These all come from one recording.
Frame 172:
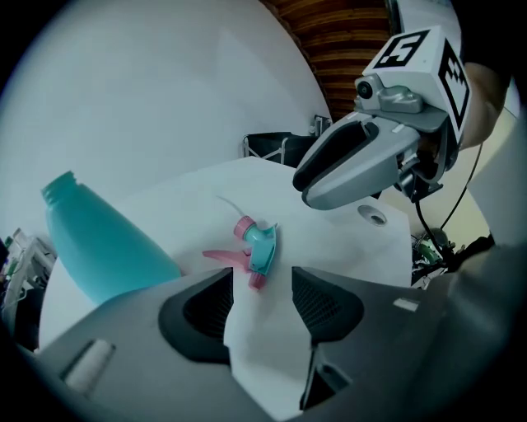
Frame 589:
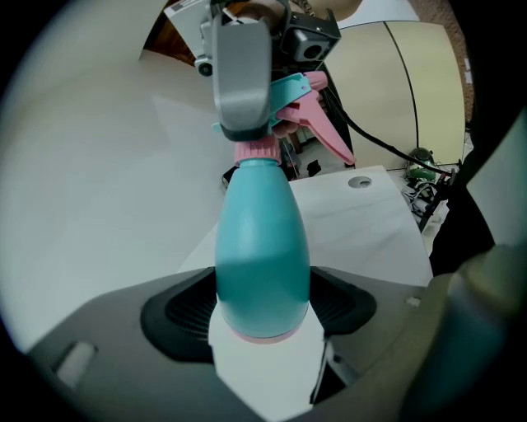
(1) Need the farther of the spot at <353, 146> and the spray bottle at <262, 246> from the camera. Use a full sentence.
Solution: Checking the spot at <353, 146> against the spray bottle at <262, 246>, the farther from the camera turns out to be the spot at <353, 146>.
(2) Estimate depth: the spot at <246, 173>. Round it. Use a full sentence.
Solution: The estimated depth of the spot at <246, 173> from the camera is 0.08 m.
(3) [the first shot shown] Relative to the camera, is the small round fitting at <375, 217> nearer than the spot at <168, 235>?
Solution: No
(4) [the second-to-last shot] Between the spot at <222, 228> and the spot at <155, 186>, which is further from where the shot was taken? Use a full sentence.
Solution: Comparing how far the spot at <155, 186> and the spot at <222, 228> are from the camera, the farther is the spot at <155, 186>.
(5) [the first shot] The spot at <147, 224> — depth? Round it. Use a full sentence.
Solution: Seen from the camera, the spot at <147, 224> lies at a depth of 0.19 m.
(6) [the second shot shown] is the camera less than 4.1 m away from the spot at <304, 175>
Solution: Yes
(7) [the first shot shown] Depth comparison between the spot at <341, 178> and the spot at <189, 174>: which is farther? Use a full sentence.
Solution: Depth comparison of the spot at <341, 178> and the spot at <189, 174>: the farther is the spot at <189, 174>.
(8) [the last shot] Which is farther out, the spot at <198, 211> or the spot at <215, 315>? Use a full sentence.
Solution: Measured from the camera, the farther of the spot at <198, 211> and the spot at <215, 315> is the spot at <198, 211>.
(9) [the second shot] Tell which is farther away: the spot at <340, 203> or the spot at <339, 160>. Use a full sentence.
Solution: Depth comparison of the spot at <340, 203> and the spot at <339, 160>: the farther is the spot at <339, 160>.
